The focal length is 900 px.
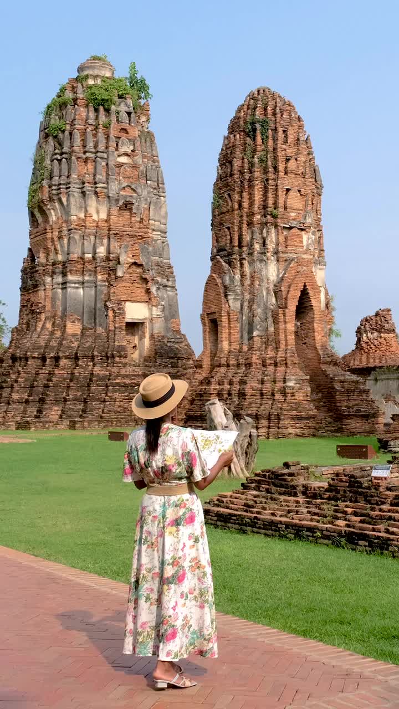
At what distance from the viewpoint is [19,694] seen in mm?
4387

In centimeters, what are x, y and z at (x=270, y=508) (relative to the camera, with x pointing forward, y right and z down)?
(948, 75, 163)

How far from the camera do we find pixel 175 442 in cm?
475

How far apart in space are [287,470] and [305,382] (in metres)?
15.8

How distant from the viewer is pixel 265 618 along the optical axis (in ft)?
19.4

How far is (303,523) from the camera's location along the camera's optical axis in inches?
347

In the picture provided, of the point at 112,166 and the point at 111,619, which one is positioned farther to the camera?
the point at 112,166

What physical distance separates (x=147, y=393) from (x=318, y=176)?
25.4 metres

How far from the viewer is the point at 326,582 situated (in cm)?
694

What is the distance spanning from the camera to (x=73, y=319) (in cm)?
2953

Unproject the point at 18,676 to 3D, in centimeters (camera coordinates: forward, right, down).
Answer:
(466, -94, 167)

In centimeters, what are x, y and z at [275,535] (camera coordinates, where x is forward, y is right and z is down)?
(905, 76, 183)

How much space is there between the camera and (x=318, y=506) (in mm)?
9102

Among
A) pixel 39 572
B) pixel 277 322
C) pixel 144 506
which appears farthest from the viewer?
pixel 277 322

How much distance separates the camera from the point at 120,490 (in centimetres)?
1273

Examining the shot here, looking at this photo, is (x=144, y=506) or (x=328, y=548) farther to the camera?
(x=328, y=548)

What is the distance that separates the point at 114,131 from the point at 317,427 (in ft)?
42.1

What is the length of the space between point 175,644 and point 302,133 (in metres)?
25.2

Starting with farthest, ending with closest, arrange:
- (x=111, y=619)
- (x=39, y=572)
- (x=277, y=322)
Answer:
(x=277, y=322) > (x=39, y=572) > (x=111, y=619)

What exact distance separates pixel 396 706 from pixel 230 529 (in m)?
5.43

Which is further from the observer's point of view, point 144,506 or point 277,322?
point 277,322

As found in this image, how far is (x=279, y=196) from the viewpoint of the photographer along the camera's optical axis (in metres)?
27.2

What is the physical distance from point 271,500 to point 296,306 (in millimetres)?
17673
